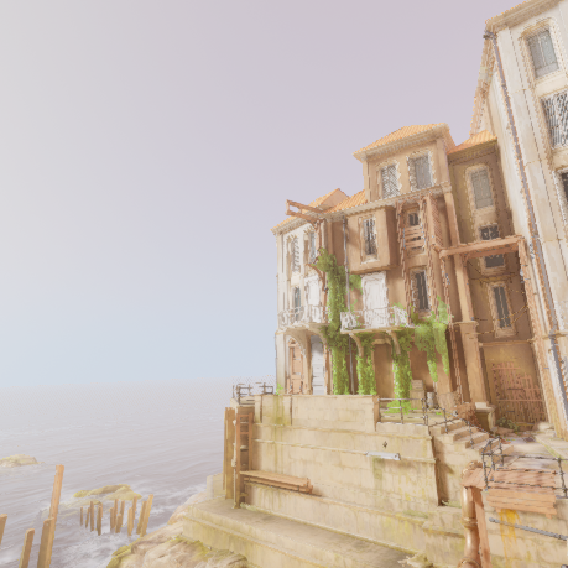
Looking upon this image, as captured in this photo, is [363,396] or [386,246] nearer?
[363,396]

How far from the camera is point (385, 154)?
2585 cm

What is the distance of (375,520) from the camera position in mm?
17234

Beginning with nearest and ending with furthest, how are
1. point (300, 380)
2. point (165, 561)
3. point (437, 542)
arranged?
point (437, 542), point (165, 561), point (300, 380)

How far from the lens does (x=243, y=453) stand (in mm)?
23405

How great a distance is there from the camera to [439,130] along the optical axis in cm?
2368

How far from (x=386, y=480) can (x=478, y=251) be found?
13.4m

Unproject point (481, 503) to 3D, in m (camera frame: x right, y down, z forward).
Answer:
(6.03, 6.56, 12.19)

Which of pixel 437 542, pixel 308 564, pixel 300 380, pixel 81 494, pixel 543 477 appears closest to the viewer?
pixel 543 477

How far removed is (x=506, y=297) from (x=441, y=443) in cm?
1059

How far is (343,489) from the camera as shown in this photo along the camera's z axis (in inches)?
737

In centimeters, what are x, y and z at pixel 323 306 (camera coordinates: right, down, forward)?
(268, 136, 2602)

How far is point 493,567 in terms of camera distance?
1138 cm

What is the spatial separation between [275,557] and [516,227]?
20416 millimetres

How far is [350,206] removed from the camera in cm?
2636

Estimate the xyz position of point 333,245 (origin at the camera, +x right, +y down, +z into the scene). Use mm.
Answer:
(3522, -2755, 27225)

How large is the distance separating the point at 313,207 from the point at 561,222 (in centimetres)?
1592

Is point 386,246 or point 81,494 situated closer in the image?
point 386,246

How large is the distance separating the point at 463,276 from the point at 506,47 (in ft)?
39.9

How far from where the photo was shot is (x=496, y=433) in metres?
20.3

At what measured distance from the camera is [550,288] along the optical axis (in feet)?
54.4

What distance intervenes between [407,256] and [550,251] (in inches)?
346
